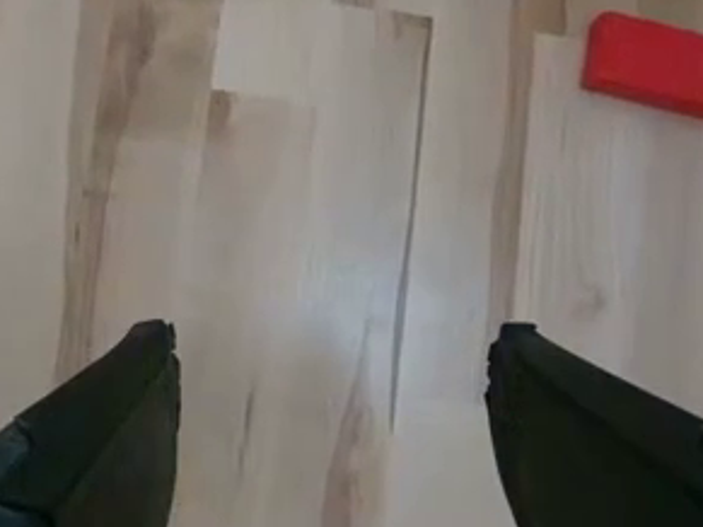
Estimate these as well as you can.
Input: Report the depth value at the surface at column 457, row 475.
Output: 31.4cm
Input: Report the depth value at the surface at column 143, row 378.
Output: 8.4cm
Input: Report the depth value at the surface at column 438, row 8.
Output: 32.9cm
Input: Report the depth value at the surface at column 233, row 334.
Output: 30.3cm
